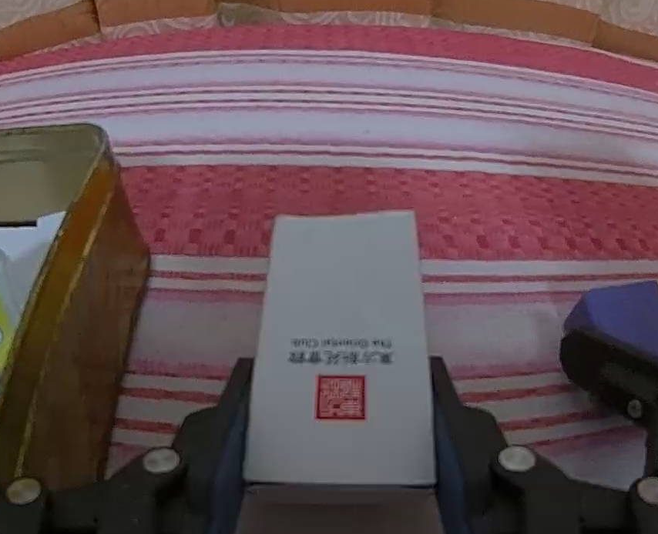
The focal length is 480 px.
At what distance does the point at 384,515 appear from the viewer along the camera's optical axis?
111 mm

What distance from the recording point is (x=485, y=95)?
251mm

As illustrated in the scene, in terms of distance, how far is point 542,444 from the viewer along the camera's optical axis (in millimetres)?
124

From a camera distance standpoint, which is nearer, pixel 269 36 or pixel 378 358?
pixel 378 358

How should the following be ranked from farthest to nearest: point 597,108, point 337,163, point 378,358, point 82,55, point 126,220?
point 82,55
point 597,108
point 337,163
point 126,220
point 378,358

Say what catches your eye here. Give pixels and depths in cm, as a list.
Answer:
- open gold metal tin (75, 228): 10.2 cm
- red seal (340, 398): 9.9 cm

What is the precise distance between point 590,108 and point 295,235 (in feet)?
0.765

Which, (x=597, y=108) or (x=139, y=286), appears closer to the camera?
(x=139, y=286)

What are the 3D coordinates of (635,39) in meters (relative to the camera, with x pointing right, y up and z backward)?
(0.275, 0.203, -0.320)

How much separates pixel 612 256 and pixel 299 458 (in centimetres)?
15.7

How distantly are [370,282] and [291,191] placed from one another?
8.4 cm

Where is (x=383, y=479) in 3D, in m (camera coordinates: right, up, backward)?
(0.011, -0.043, -0.087)

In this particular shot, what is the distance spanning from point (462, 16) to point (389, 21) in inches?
2.38

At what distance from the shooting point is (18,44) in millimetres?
273

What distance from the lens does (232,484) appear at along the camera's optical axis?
82 mm

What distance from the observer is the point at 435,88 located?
251mm

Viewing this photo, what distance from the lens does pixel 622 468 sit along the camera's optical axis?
0.117 m

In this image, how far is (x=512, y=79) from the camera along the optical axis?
267 millimetres
